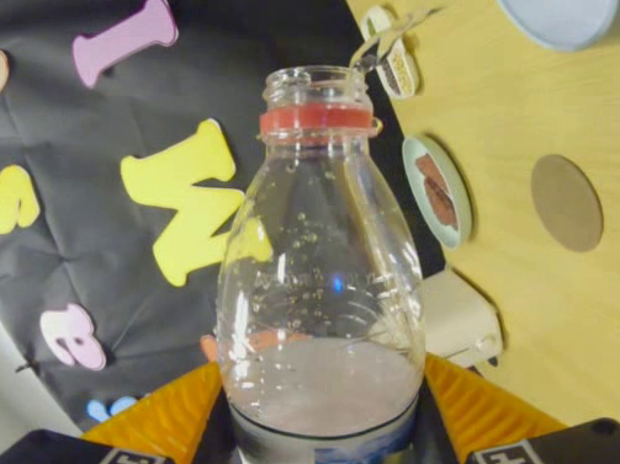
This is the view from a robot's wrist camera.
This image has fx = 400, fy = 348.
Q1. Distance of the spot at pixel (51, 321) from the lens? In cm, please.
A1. ~102.4cm

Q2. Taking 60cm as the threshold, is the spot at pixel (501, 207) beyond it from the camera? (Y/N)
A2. N

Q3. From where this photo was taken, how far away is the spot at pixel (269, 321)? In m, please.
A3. ~0.095m

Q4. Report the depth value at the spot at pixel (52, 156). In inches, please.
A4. ~34.5in

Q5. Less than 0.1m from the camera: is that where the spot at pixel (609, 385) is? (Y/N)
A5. N

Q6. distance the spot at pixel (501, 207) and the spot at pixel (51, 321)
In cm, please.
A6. ~122.3cm

